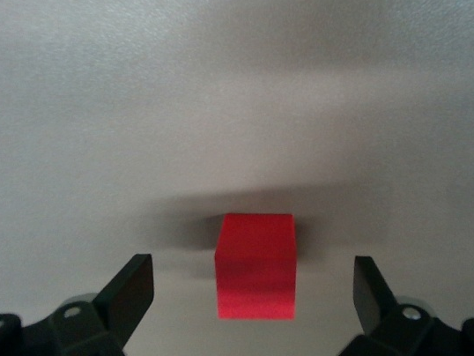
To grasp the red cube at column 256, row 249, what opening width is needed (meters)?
about 0.031 meters
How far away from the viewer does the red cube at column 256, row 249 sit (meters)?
about 0.138 meters
